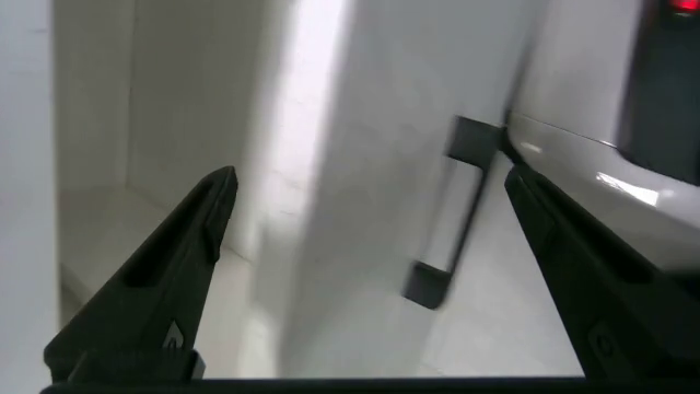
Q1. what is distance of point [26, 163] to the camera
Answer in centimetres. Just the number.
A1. 17.0

